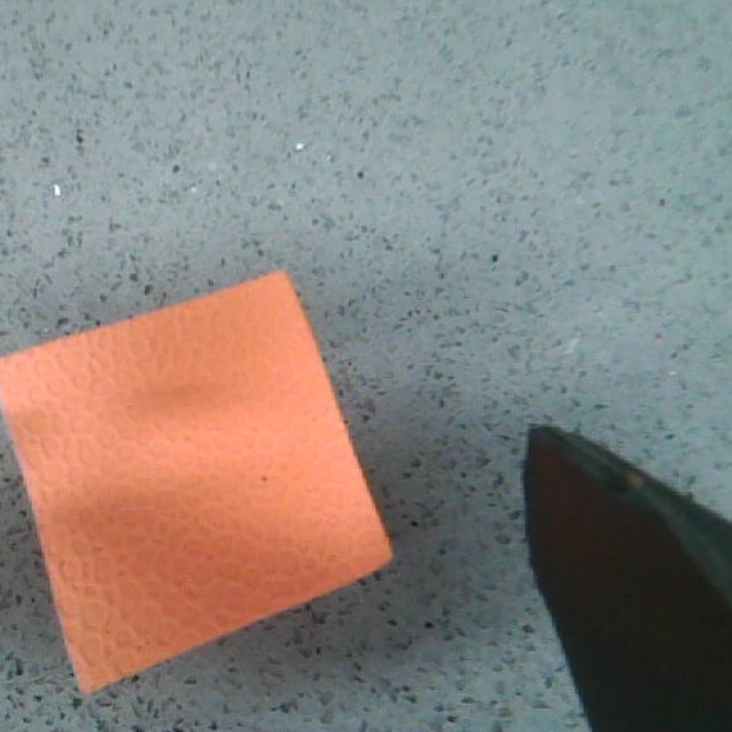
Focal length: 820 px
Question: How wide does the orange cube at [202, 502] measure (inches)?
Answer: 2 inches

